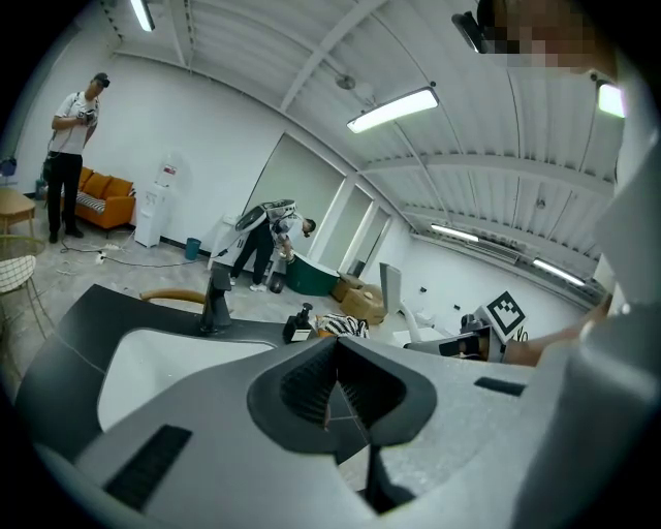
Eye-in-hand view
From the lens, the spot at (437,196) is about 2448 millimeters away.
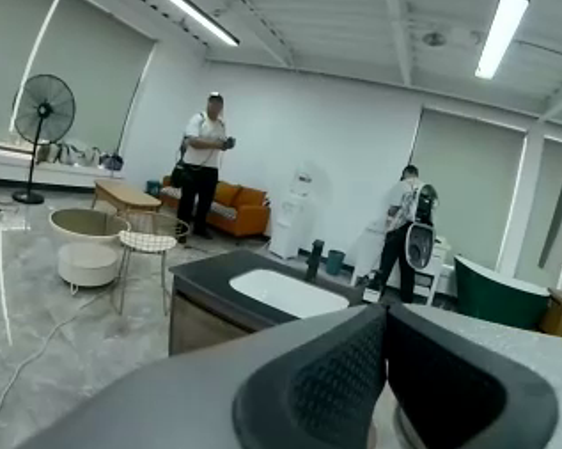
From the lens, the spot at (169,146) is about 4834 millimeters away.
